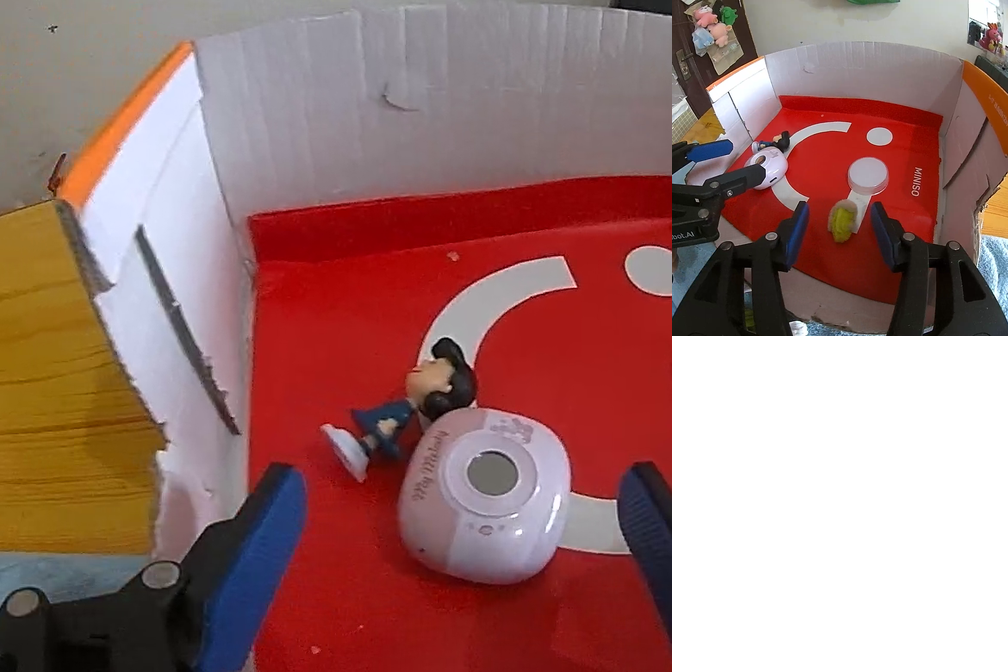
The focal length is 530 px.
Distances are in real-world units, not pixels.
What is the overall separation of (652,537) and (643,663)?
0.06 metres

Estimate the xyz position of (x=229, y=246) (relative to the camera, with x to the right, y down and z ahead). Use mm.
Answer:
(-44, -36, 210)

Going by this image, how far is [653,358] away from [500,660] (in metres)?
0.13

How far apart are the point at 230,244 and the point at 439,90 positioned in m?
0.10

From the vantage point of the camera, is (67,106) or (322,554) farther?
(67,106)

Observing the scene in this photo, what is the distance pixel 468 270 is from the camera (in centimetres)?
22.0

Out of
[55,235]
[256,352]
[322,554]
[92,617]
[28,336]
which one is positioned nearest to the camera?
[92,617]

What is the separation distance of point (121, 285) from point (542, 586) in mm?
135

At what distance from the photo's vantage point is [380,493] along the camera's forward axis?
16.0 centimetres

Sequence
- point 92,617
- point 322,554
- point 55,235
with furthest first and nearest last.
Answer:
point 55,235
point 322,554
point 92,617

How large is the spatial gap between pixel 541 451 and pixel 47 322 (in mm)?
247

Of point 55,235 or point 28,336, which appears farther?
point 55,235

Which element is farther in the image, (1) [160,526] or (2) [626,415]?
(2) [626,415]

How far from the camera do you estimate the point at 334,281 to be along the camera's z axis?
227mm

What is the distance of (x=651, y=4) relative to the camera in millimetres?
813

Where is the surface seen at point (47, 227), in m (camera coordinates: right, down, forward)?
(-0.203, -0.071, 0.321)

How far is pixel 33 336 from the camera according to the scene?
25.0 centimetres

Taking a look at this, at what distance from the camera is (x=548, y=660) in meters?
0.11

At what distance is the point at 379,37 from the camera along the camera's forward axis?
171mm

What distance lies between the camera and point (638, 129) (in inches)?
7.54

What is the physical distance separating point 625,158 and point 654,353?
0.303 ft

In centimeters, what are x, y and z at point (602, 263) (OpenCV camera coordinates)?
(11.7, -3.3, 21.2)

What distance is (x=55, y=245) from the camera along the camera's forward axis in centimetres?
30.4
